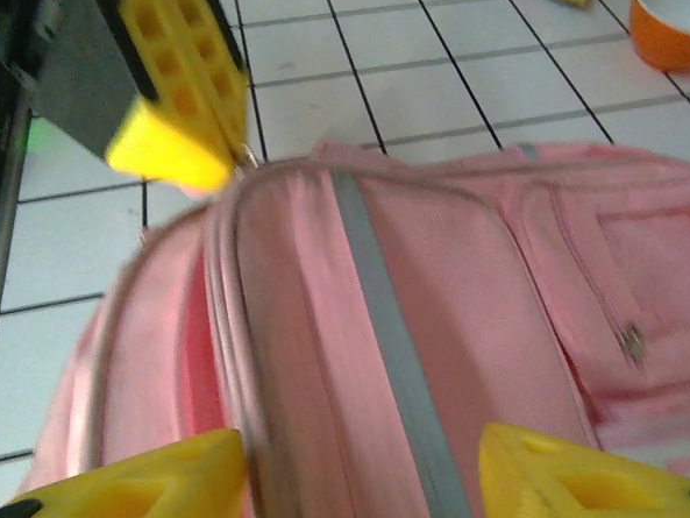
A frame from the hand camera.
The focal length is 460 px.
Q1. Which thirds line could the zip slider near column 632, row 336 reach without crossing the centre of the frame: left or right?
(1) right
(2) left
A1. (1) right

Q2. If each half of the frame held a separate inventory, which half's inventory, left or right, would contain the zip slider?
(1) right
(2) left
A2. (1) right

